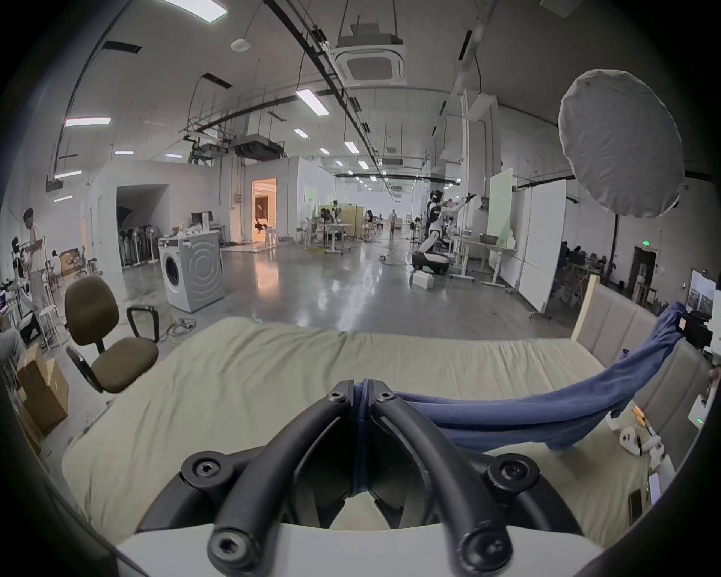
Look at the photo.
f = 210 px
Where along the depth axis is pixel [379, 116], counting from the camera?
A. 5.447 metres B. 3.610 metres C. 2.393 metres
A
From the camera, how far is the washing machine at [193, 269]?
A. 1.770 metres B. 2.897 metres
A
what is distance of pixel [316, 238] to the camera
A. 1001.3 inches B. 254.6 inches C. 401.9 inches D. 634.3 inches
B
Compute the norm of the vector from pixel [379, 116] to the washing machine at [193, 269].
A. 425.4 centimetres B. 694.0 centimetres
B
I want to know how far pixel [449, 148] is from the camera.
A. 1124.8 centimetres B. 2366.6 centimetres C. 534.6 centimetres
C
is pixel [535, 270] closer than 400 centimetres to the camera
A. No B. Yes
B
